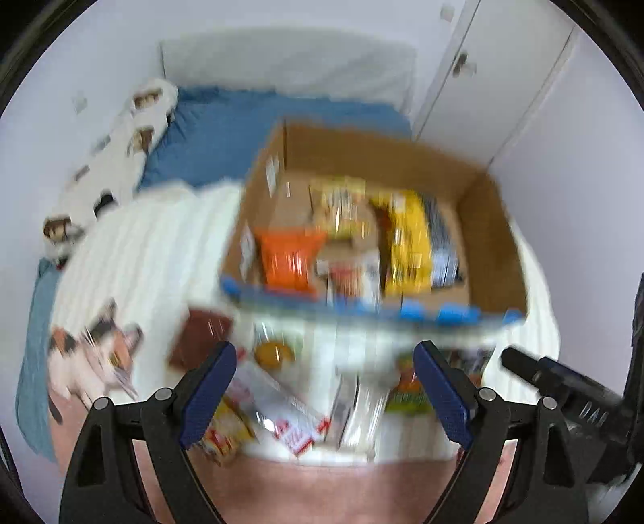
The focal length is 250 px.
Question: Of the cardboard box at pixel (493, 258) and the blue sheet at pixel (226, 133), which has the smaller depth?
Answer: the cardboard box

Question: Which lies at the greater depth: the surface at (228, 122) or the surface at (430, 427)?
Answer: the surface at (228, 122)

Question: Which object, the orange packet at pixel (290, 262) or the surface at (329, 103), has more distance to the camera?
Answer: the surface at (329, 103)

